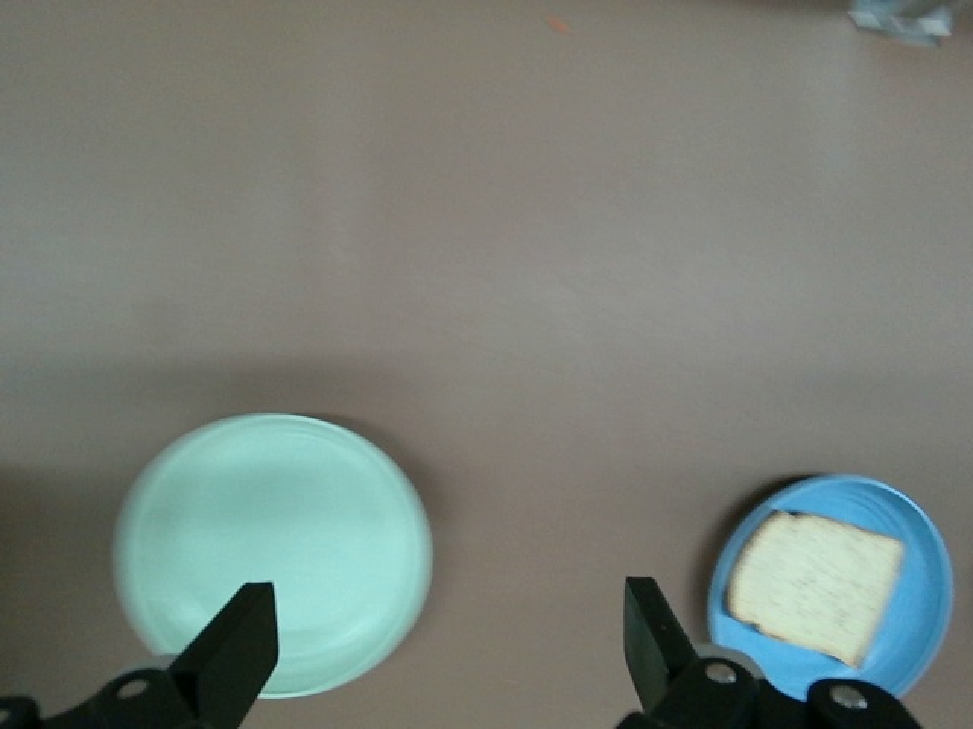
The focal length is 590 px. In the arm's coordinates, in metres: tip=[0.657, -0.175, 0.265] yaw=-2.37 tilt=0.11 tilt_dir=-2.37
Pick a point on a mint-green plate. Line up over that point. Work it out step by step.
Mint-green plate: at (285, 500)
Spot straight below the gripper: (438, 425)
Gap right in the picture ≈ -0.110 m
Gap up in the picture ≈ -0.048 m
Picture right, in the arm's axes = (cos(yaw), sin(yaw)) = (cos(-2.37), sin(-2.37)) = (-0.717, -0.697)
Picture up, in the arm's axes = (-sin(yaw), cos(yaw)) = (0.697, -0.717)
Move = gap right × picture right + gap up × picture up = -0.110 × (-0.717, -0.697) + (-0.048) × (0.697, -0.717) = (0.045, 0.111) m
Target = tip + move = (0.657, -0.175) + (0.045, 0.111) = (0.702, -0.064) m
Length of the move = √(0.045² + 0.111²) = 0.120 m
Lined up before moving (within 0.02 m)? 0.120 ≥ 0.02, so no
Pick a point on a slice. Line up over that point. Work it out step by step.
Slice: at (812, 580)
Spot straight below the gripper: (438, 425)
Gap right in the picture ≈ 0.280 m
Gap up in the picture ≈ -0.128 m
Picture right, in the arm's axes = (cos(yaw), sin(yaw)) = (cos(-2.37), sin(-2.37)) = (-0.717, -0.697)
Picture up, in the arm's axes = (-sin(yaw), cos(yaw)) = (0.697, -0.717)
Move = gap right × picture right + gap up × picture up = 0.280 × (-0.717, -0.697) + (-0.128) × (0.697, -0.717) = (-0.290, -0.103) m
Target = tip + move = (0.657, -0.175) + (-0.290, -0.103) = (0.367, -0.278) m
Length of the move = √((-0.290)² + (-0.103)²) = 0.308 m
Lined up before moving (within 0.02 m)? 0.308 ≥ 0.02, so no
